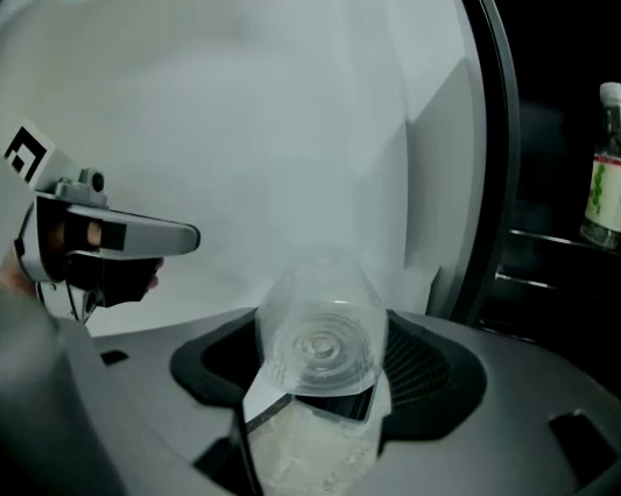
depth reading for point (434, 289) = 21.7 in
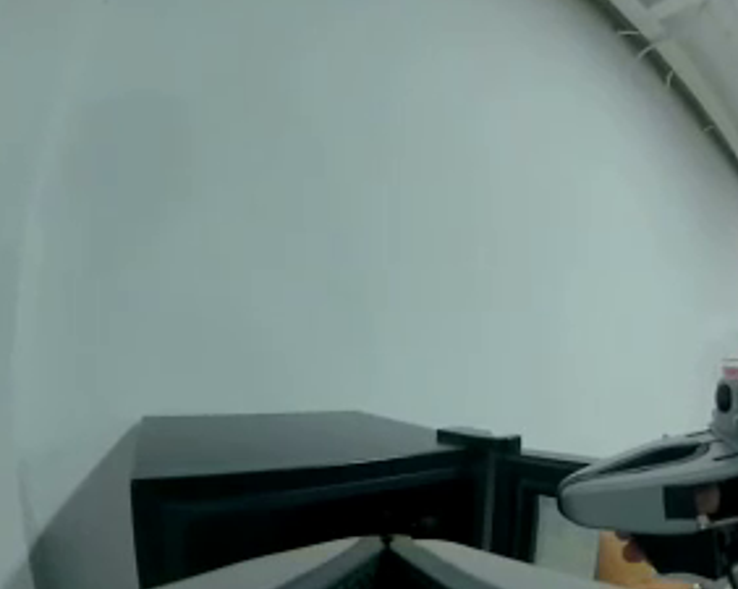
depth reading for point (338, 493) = 12.7 in
